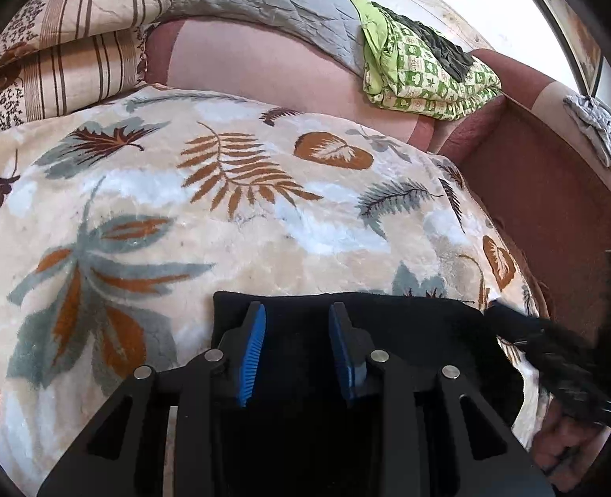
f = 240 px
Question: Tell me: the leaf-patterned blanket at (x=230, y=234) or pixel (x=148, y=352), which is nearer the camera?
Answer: pixel (x=148, y=352)

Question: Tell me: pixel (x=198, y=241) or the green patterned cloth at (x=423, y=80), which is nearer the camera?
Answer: pixel (x=198, y=241)

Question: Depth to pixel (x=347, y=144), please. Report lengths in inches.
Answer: 15.2 in

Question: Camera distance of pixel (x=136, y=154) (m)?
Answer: 0.175 m

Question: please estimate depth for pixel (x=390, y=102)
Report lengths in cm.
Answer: 45.3 cm

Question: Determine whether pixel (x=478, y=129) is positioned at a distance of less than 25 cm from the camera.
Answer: no

